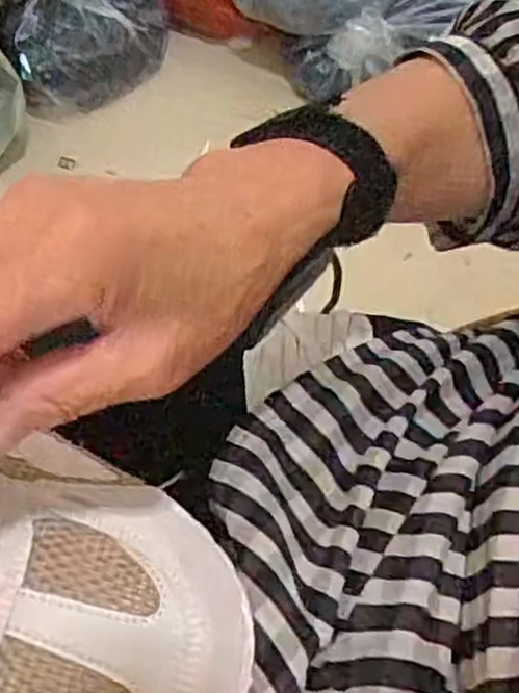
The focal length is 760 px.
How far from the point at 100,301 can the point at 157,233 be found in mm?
25

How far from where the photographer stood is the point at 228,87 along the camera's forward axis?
109.1cm

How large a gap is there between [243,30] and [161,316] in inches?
38.61

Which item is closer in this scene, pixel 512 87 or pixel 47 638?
pixel 47 638

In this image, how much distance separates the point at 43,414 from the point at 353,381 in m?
0.185

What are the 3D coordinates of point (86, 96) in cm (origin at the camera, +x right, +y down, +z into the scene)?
(-23.9, -34.5, 99.2)

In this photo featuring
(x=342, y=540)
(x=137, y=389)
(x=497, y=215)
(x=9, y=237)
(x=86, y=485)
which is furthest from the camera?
(x=497, y=215)

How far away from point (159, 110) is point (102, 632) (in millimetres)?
913

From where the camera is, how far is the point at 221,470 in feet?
1.106

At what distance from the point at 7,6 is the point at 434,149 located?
31.74 inches

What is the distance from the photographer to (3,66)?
931 mm

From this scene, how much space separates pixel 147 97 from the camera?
3.388 feet

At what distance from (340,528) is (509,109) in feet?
0.599

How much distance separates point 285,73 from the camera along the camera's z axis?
1.094 metres

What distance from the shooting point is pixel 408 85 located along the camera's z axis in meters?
0.318

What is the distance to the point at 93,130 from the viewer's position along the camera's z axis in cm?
101.3

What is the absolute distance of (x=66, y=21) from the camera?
0.939m

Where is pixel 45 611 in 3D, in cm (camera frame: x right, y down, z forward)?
(-6.6, 7.9, 24.4)

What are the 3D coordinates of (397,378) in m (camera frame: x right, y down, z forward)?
(0.063, 0.012, 0.366)

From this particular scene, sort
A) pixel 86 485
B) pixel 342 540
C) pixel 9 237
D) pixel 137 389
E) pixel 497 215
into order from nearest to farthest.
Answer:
pixel 9 237 → pixel 137 389 → pixel 86 485 → pixel 342 540 → pixel 497 215

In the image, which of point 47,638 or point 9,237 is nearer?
point 9,237

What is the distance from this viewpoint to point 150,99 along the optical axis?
1.036 metres

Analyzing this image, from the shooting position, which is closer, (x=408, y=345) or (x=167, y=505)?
(x=167, y=505)
